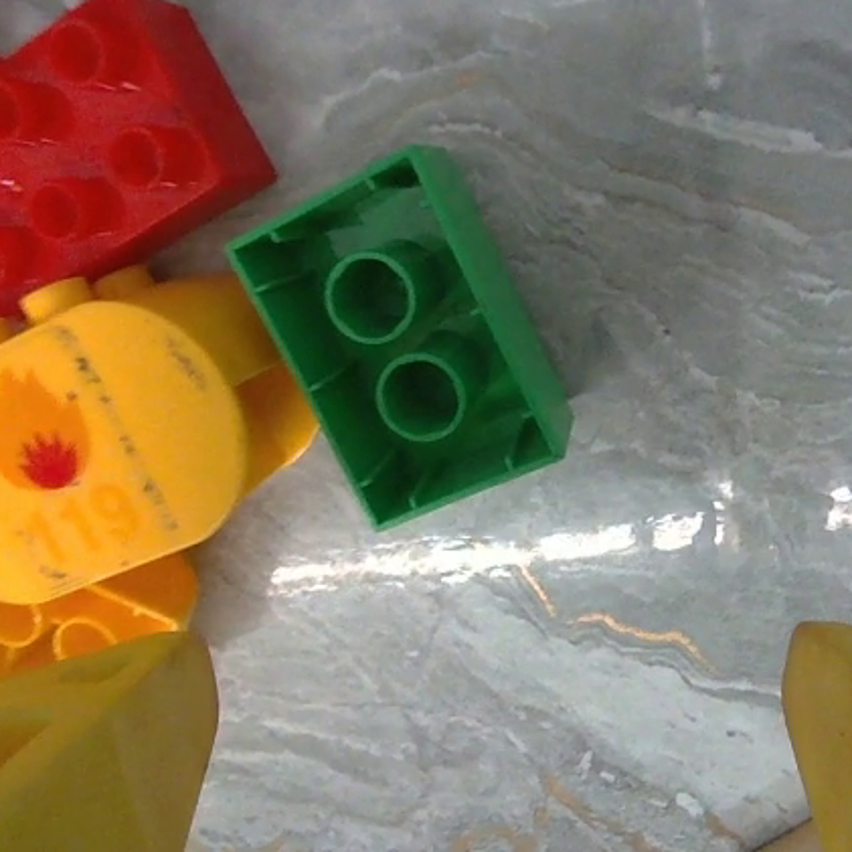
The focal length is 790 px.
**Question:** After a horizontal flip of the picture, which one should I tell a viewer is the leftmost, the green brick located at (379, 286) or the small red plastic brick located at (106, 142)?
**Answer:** the green brick

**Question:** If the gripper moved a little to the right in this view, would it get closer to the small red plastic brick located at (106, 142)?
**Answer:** no

